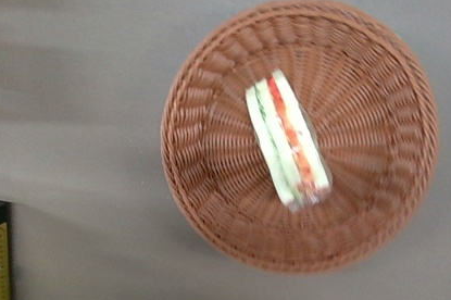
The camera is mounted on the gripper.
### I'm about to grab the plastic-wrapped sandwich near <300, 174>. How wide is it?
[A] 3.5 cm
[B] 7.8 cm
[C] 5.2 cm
[C] 5.2 cm

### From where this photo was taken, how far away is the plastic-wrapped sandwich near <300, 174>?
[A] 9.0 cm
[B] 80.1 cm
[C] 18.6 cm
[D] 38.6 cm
[D] 38.6 cm

